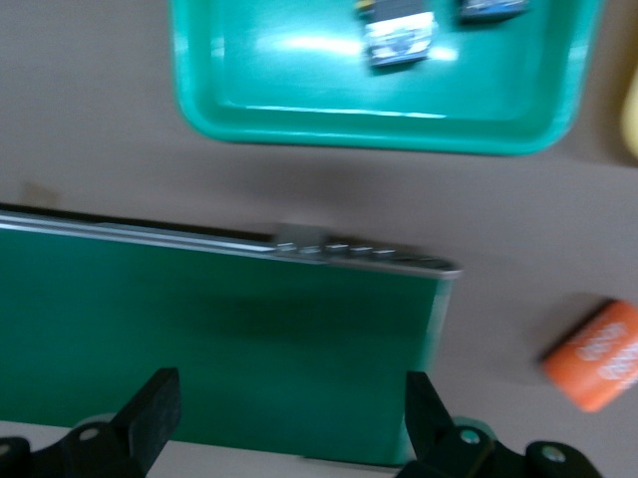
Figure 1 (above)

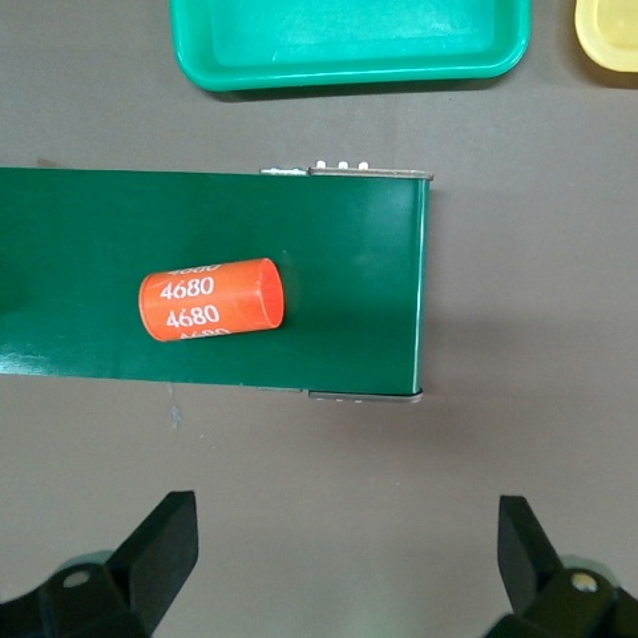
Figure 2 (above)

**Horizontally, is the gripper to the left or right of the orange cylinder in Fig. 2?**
right

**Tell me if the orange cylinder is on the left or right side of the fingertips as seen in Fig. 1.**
right

